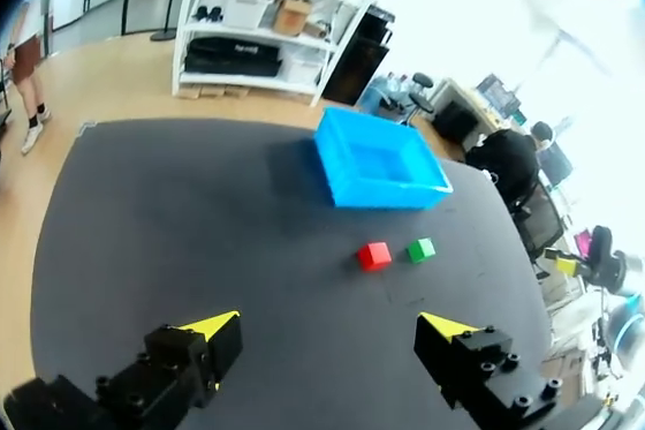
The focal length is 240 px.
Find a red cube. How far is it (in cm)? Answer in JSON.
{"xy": [374, 256], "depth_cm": 31.3}
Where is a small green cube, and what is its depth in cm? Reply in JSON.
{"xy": [420, 250], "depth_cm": 35.8}
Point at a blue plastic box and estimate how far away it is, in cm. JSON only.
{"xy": [379, 161], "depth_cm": 46.5}
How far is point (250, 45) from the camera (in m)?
1.36
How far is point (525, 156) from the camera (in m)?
1.29
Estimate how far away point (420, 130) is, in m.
2.38
